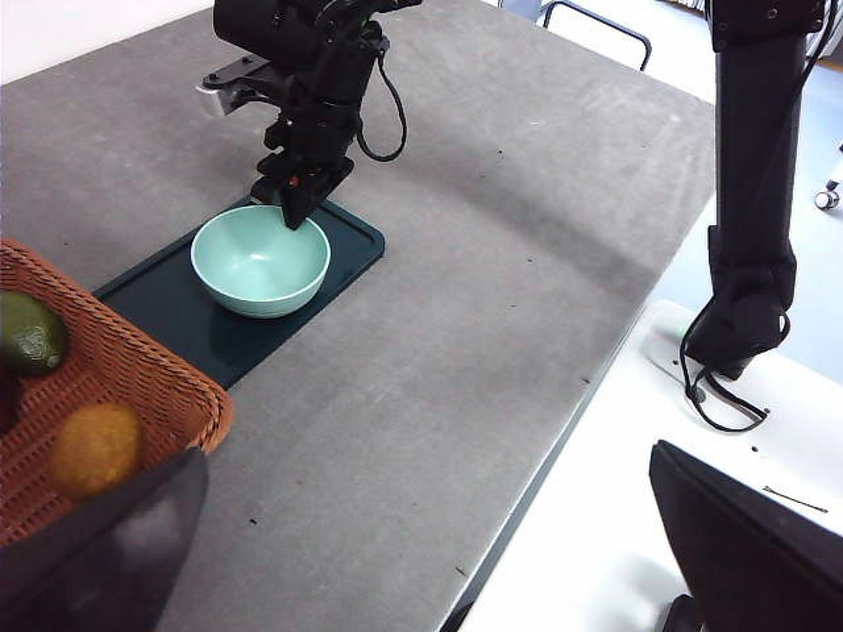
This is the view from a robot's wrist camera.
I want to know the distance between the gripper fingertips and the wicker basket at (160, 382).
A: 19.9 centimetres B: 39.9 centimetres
B
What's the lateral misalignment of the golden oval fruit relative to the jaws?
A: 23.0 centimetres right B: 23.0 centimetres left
B
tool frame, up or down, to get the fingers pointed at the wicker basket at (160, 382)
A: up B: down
B
